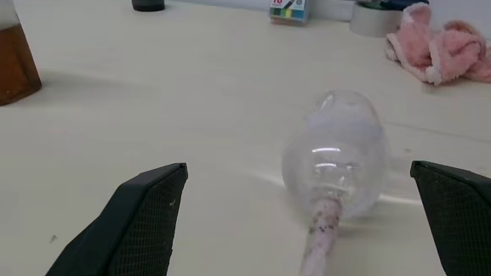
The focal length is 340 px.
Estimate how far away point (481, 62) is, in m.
0.472
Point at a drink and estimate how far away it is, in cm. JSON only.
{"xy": [18, 74], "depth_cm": 35.1}
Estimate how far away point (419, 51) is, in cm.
49.6
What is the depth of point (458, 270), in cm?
7.9
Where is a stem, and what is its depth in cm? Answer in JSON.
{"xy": [328, 210], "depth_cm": 19.4}
